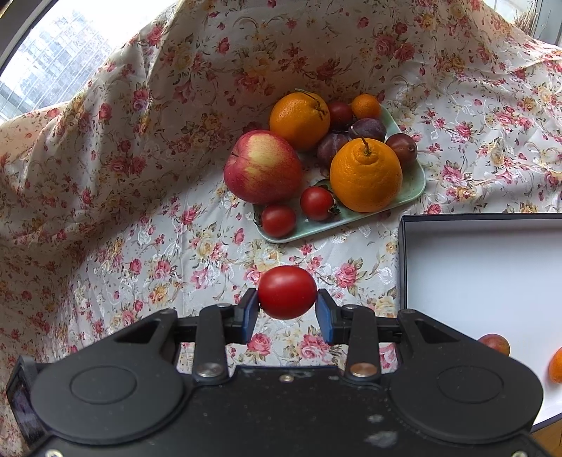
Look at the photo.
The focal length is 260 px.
Would the red tomato at 287,292 lead if the red tomato at 287,292 and the apple got reeled in toward the camera together? Return JSON.

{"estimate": "yes"}

Swinging the camera to the left, is the white box at 474,274 lost from view earlier or later than the middle of the current shot? Return JSON.

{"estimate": "earlier"}

Subtracting the camera distance of the apple from that of the red tomato at 287,292, is the result negative or positive? Return JSON.

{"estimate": "negative"}

If the robot turned its wrist camera as little as possible so that the green tray at 415,186 just slipped out of view, would it turn right or left? Return JSON.

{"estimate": "left"}

